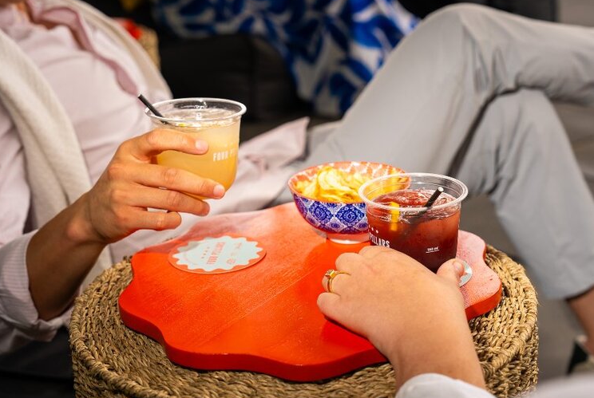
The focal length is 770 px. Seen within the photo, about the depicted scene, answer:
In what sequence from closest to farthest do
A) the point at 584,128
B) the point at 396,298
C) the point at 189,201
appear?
the point at 396,298
the point at 189,201
the point at 584,128

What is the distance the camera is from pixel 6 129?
1311 millimetres

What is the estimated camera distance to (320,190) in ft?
3.65

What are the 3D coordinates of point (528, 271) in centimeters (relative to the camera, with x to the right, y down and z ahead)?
(60, 19, 202)

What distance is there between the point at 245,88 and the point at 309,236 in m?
1.45

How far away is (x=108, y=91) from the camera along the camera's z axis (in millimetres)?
1539

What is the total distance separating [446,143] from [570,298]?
0.41 m

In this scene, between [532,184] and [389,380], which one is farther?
[532,184]

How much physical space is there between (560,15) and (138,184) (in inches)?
208

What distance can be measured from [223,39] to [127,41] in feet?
2.52

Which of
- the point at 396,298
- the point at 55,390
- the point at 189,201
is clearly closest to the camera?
the point at 396,298

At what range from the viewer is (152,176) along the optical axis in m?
1.00

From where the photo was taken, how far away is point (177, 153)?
1.03 meters

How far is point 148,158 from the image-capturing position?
1.03m

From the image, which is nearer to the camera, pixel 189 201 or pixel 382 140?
pixel 189 201

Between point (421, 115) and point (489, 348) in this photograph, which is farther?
point (421, 115)

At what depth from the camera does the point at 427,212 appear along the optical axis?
92 cm

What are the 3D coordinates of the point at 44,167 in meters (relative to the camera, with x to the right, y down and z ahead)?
(-0.44, -0.06, 1.33)

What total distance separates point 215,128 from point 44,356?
555mm

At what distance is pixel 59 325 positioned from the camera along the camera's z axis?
120 centimetres

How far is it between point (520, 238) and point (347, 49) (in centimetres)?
124

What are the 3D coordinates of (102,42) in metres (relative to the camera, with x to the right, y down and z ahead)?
(-0.43, -0.35, 1.72)

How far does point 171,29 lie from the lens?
2808 mm
